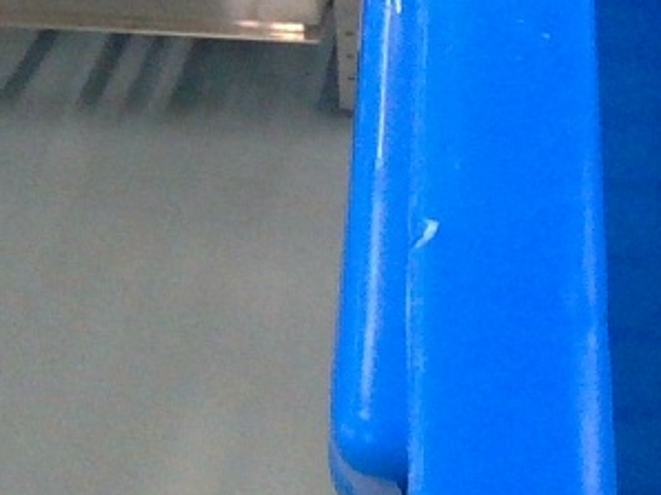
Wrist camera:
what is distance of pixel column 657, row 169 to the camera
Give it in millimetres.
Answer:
242
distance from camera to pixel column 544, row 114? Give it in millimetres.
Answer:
72
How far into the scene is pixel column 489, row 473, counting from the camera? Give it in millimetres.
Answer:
62
